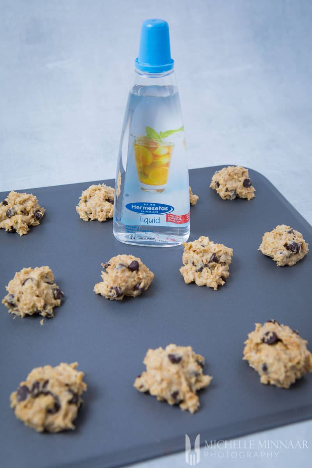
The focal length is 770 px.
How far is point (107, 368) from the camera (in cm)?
50.6
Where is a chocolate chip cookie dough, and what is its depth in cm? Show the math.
Position in the image: (174, 376)
Opposite edges: (143, 361), (204, 386)
Size in the image = √((204 - 143)² + (386 - 361)²) = 66 px
Actual size ≈ 4.2 cm
Distance = focal length · actual size / size in the image = 770 · 4.2 / 66 = 49.0 cm
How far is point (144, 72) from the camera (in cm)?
56.1
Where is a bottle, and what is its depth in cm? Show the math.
Position in the image: (152, 150)
Opposite edges: (150, 245), (154, 19)
Size in the image = √((154 - 150)² + (245 - 19)²) = 226 px
Actual size ≈ 17.2 cm
Distance = focal length · actual size / size in the image = 770 · 17.2 / 226 = 58.6 cm
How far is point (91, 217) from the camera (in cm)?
64.4
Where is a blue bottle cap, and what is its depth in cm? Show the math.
Position in the image: (154, 47)
Opposite edges: (154, 72), (155, 19)
Size in the image = √((155 - 154)² + (72 - 19)²) = 53 px
Actual size ≈ 3.8 cm
Distance = focal length · actual size / size in the image = 770 · 3.8 / 53 = 55.2 cm
